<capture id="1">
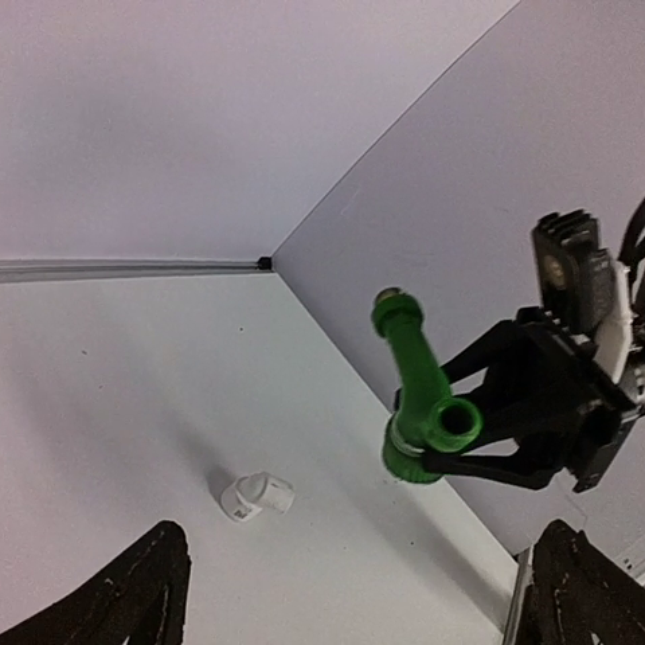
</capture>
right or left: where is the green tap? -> Right
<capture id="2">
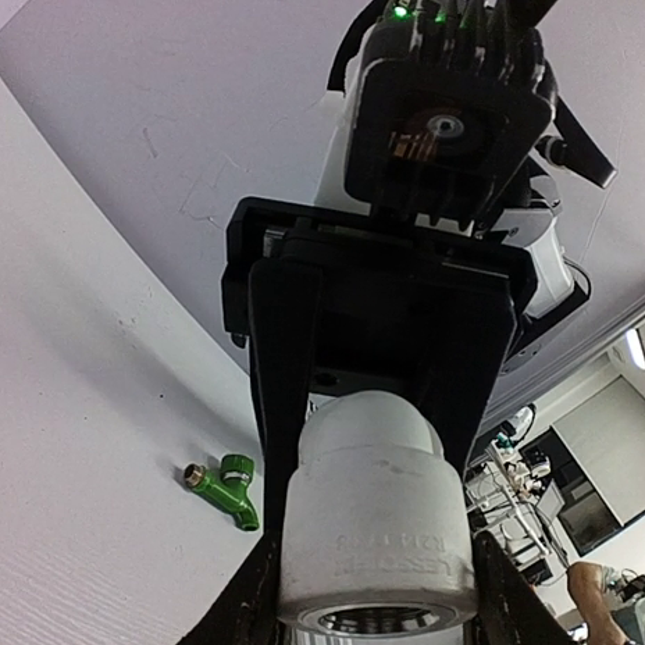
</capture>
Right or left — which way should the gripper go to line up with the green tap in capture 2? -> Left
